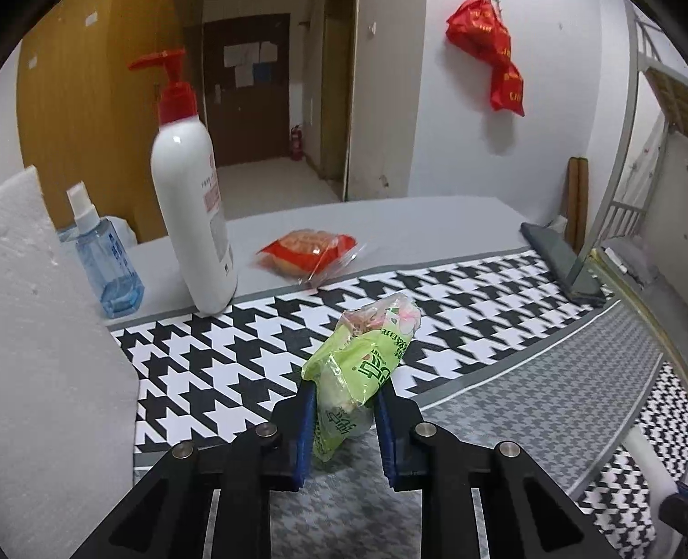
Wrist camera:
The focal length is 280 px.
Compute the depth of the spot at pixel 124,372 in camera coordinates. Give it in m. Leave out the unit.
0.132
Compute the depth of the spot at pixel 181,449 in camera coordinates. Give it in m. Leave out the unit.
0.061
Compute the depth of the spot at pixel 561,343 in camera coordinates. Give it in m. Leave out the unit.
0.188
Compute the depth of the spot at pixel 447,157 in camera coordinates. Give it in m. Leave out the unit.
1.180
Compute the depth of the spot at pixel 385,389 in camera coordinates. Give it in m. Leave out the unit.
0.100
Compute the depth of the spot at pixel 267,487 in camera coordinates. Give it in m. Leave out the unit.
0.060
